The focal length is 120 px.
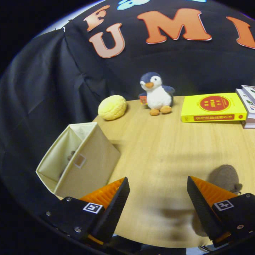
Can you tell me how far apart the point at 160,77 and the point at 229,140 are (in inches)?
16.77

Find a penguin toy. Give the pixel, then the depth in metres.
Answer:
(155, 93), 0.500 metres

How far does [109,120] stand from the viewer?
67.8 centimetres

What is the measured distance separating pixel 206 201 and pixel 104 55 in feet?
3.280

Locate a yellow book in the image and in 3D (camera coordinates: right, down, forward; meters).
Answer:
[212, 107], at (0.323, -0.096, 0.357)

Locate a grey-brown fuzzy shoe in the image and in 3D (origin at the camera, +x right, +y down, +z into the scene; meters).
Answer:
(225,178), at (0.209, 0.133, 0.164)

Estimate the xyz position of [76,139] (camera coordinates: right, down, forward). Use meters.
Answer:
(-0.224, 0.055, 0.474)

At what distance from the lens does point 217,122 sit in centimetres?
35.4

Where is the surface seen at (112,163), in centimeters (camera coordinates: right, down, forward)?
(-5.9, 14.1, 38.9)

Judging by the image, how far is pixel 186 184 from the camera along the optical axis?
25.1 cm

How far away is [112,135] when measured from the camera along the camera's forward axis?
0.556 meters

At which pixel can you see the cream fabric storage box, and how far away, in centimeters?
(79,159), 27.2 centimeters

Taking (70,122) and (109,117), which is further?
(70,122)

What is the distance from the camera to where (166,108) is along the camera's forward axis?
19.73 inches

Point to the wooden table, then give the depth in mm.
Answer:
(175, 149), 356 mm

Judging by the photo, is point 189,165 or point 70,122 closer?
point 189,165

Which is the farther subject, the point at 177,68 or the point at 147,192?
the point at 177,68

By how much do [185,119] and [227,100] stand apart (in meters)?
0.220

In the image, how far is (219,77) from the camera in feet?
1.428

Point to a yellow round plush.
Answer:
(112,107)

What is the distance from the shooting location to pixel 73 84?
0.906m

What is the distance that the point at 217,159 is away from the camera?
0.253m

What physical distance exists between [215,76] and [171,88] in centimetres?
30.4
